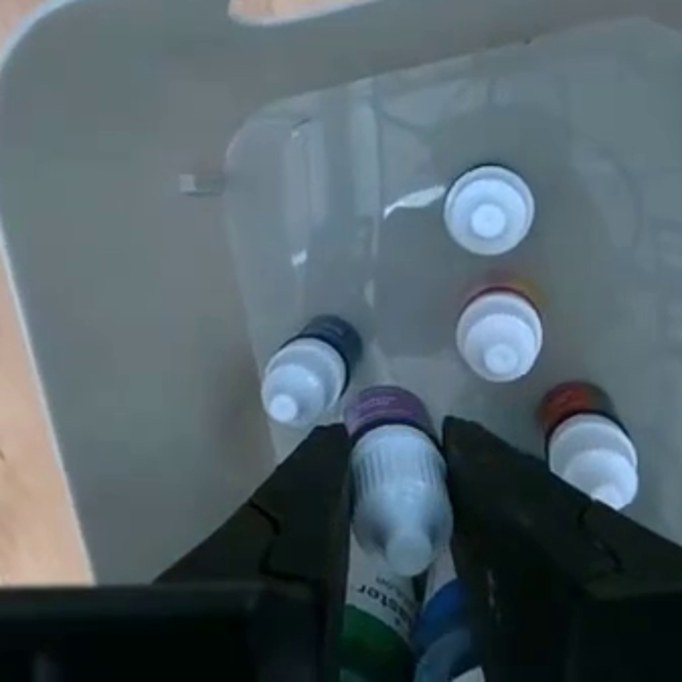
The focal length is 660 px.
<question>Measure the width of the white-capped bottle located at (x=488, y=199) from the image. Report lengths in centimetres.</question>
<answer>1.7 cm, roughly.</answer>
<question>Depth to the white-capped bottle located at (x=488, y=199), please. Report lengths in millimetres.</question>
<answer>129 mm or so.</answer>
